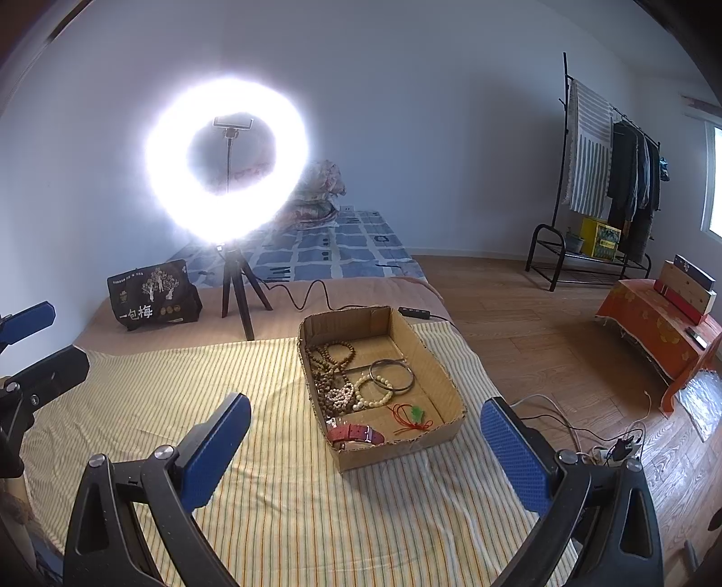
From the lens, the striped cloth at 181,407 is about thirty-four centimetres away.
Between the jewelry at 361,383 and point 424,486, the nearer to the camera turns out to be point 424,486.
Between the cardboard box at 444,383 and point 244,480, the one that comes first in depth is point 244,480.
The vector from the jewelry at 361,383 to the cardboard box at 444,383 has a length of twelve centimetres.
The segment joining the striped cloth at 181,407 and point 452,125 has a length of one hundred ninety-three centimetres.
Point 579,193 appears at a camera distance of one hundred twenty-eight centimetres.
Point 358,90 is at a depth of one hundred twenty-eight centimetres.
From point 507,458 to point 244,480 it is thirty-one centimetres.
